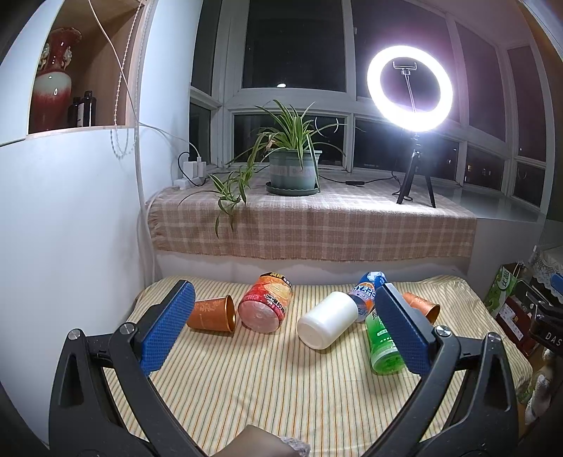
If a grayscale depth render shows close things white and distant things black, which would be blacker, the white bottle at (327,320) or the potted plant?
the potted plant
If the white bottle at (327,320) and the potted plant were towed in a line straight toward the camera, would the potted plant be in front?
no
